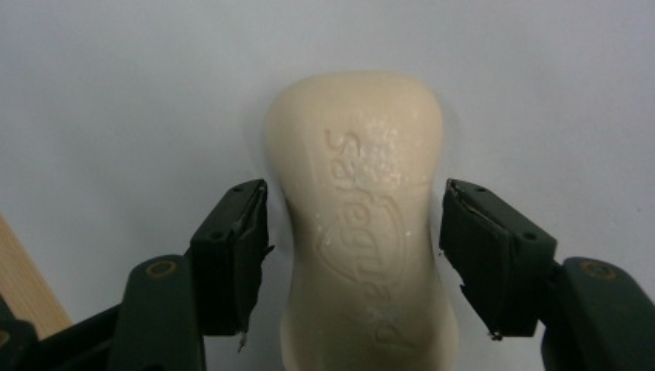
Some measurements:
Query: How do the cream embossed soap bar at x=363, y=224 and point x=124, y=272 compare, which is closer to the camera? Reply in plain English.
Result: It looks like the cream embossed soap bar at x=363, y=224 is nearer.
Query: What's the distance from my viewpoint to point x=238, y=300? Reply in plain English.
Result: Roughly 0.068 metres.
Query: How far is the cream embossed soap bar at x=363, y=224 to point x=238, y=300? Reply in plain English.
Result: The distance is about 0.031 metres.
